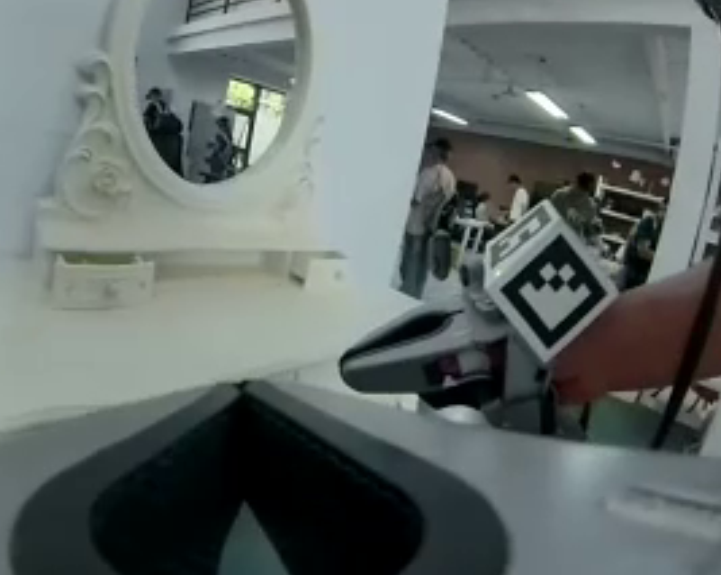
how far is pixel [238, 214] from pixel [541, 346] in real life
82.7 cm

Which is the far one, pixel [238, 214] or pixel [541, 346]?
pixel [238, 214]

Please report the distance between the lens and pixel [255, 90].
90.8 cm

Which is nearer in depth, pixel [141, 346] or pixel [60, 403]?
pixel [60, 403]

